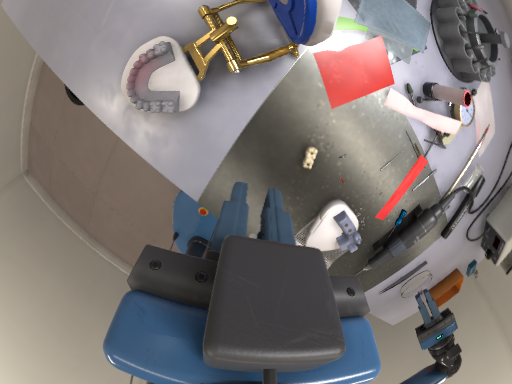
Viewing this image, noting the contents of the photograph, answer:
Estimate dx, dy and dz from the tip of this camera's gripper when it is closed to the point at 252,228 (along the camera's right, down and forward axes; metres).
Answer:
(-0.003, 0.035, 0.061)

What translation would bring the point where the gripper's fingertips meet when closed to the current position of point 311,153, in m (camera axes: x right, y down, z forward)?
(0.050, -0.040, 0.008)

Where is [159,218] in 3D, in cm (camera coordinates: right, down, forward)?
(-68.3, 18.8, 125.6)

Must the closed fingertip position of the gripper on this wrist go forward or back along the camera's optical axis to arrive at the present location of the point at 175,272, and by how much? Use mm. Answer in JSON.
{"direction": "back", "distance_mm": 97}

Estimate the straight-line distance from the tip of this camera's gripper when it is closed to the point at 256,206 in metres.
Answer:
0.045

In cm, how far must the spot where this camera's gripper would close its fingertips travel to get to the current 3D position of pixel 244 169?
3.7

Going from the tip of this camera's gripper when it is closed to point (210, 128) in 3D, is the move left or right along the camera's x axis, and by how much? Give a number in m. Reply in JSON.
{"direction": "left", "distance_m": 0.039}

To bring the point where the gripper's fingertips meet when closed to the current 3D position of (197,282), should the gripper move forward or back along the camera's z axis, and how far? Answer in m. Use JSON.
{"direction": "back", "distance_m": 0.098}

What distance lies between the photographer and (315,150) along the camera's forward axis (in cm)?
15.9

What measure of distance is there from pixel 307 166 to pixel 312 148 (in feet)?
0.056

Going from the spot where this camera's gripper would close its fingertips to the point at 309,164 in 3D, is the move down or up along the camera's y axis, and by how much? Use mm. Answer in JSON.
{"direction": "up", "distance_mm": 31}

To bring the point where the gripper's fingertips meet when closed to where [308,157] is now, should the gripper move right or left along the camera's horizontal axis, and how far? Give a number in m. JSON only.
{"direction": "right", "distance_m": 0.047}

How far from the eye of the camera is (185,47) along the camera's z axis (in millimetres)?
111

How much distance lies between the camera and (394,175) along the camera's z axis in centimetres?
17.9

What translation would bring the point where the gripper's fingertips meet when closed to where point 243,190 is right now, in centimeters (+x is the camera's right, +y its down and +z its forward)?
(-0.8, -0.7, -1.9)

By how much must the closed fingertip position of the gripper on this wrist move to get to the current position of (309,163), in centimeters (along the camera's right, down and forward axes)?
(4.8, -3.1, 0.8)

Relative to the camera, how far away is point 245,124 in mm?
160

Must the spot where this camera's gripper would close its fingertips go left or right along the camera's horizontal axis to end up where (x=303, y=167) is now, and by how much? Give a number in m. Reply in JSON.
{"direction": "right", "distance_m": 0.046}
